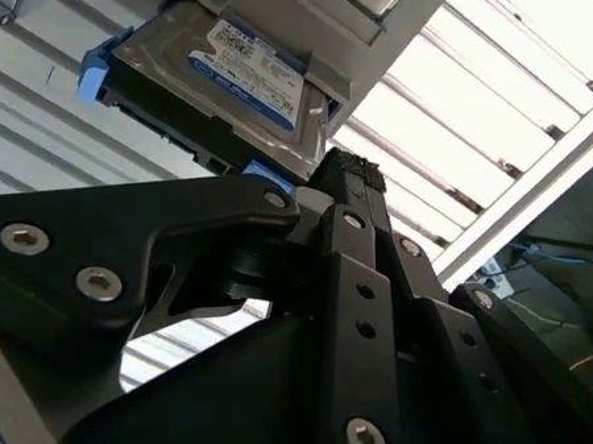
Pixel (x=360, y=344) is 30 cm above the table.
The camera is 35 cm above the table.
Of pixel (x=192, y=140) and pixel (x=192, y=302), pixel (x=192, y=140) is lower.
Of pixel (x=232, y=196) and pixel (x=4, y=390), pixel (x=232, y=196) is lower.
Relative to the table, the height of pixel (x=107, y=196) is 28 cm.
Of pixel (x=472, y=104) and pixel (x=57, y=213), pixel (x=472, y=104) is lower.
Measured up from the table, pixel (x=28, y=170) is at 0 cm.
